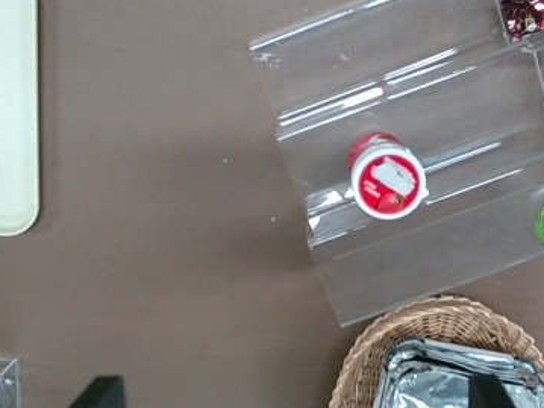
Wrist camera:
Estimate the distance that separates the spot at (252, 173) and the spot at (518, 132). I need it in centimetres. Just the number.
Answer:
26.5
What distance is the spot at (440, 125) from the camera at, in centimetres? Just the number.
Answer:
56.9
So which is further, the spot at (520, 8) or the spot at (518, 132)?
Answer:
spot at (518, 132)
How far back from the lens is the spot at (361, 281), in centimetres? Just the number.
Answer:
50.0
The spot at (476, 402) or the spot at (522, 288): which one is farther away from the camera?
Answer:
spot at (522, 288)
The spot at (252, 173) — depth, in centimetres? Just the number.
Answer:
60.0
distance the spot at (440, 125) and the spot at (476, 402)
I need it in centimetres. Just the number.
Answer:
47.1
